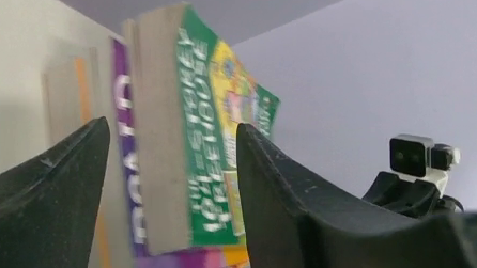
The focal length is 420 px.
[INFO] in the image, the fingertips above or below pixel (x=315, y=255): above
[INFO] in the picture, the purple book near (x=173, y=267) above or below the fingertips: below
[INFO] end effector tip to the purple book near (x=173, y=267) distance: 93 millimeters
